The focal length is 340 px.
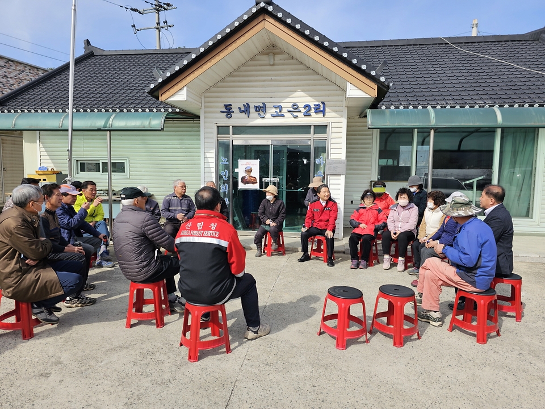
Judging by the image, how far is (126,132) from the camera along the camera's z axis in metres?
10.5

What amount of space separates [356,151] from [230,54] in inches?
177

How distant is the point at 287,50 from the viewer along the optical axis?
7.40m

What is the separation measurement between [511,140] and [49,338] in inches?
410

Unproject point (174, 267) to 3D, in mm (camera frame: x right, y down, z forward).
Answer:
(-1129, 719, 3883)

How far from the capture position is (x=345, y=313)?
3266mm

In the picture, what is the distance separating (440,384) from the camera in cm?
277

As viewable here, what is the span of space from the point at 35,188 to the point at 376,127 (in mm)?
5911

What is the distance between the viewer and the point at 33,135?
10711 millimetres

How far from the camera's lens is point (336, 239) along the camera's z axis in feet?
25.9

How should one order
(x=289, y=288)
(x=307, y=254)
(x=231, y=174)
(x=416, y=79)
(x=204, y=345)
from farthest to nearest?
(x=416, y=79) → (x=231, y=174) → (x=307, y=254) → (x=289, y=288) → (x=204, y=345)

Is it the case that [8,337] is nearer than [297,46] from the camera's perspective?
Yes

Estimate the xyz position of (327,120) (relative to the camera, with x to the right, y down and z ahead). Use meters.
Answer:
(1.25, -1.91, 7.66)

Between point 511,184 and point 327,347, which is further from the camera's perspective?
point 511,184

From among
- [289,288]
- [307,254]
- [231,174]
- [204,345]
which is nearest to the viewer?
[204,345]

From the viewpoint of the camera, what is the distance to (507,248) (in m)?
3.96

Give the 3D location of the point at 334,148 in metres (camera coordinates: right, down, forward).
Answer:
(1.40, -1.27, 7.72)

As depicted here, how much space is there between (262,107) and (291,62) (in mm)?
1171

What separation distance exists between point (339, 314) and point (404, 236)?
2.99 metres

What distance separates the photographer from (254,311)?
3430 mm

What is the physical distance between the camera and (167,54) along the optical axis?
43.9 ft

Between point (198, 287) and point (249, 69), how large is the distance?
609 cm

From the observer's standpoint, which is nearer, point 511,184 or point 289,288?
point 289,288
